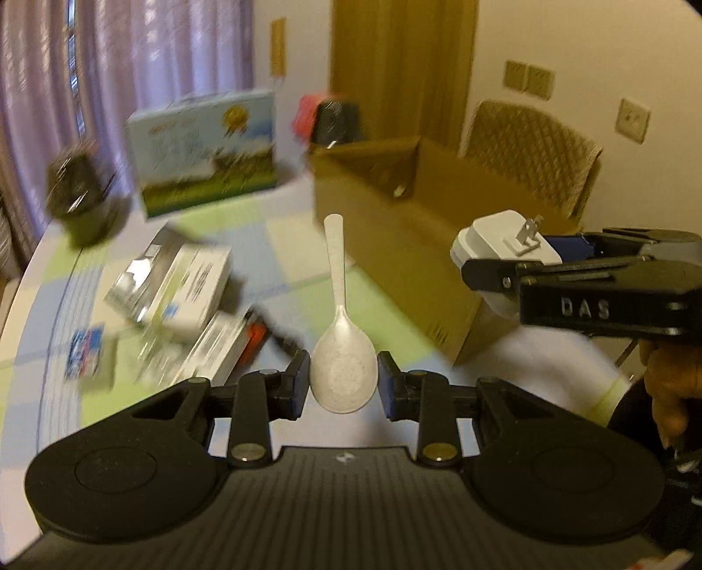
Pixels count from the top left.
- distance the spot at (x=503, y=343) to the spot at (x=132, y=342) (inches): 17.8
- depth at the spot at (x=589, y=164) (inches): 23.3
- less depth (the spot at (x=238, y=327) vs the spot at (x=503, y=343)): spot at (x=238, y=327)
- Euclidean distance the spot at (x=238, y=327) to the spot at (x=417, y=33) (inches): 34.9
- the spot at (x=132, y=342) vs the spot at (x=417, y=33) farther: spot at (x=417, y=33)
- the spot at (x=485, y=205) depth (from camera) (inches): 18.5
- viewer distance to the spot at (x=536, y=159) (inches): 28.7
